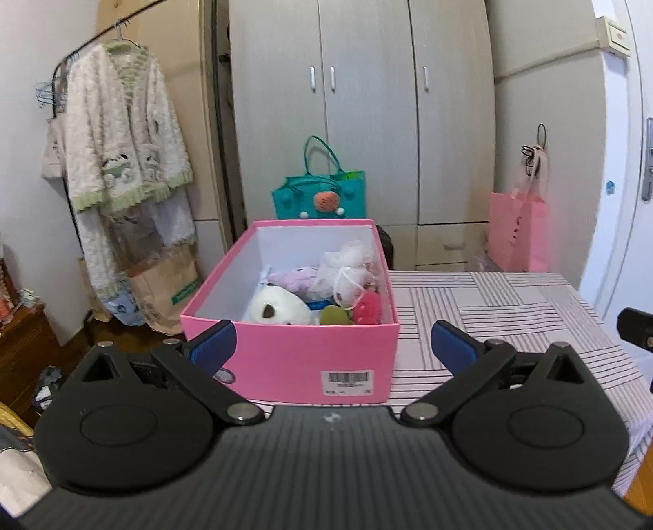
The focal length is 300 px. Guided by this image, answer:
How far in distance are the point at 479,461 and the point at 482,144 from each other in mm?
1300

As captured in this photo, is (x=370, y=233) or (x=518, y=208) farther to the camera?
(x=518, y=208)

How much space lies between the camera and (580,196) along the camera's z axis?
0.59 metres

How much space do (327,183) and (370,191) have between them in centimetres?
26.9

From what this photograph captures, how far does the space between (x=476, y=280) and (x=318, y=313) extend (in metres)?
0.31

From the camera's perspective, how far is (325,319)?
38.6 centimetres

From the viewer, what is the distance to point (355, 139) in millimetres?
1099

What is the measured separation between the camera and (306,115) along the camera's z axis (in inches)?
41.87

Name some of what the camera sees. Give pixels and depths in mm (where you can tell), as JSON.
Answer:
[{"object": "lilac plush", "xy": [294, 281], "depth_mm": 404}, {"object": "white mesh puff", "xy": [347, 265]}, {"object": "pink box", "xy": [285, 359], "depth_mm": 268}, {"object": "white plush", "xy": [277, 309], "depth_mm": 352}, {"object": "striped tabletop", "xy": [509, 309], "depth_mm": 428}]

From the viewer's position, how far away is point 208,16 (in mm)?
994

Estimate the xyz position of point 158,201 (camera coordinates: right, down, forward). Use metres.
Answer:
(-0.690, -0.206, 1.079)

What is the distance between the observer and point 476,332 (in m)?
0.39

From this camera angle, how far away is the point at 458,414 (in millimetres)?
56

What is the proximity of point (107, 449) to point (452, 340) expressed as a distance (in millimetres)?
119

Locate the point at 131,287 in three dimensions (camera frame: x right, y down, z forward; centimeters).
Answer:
(-83.2, 14.9, 108.0)

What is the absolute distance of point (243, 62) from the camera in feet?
3.20

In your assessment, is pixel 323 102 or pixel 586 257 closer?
pixel 586 257

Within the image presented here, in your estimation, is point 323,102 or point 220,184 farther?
point 220,184
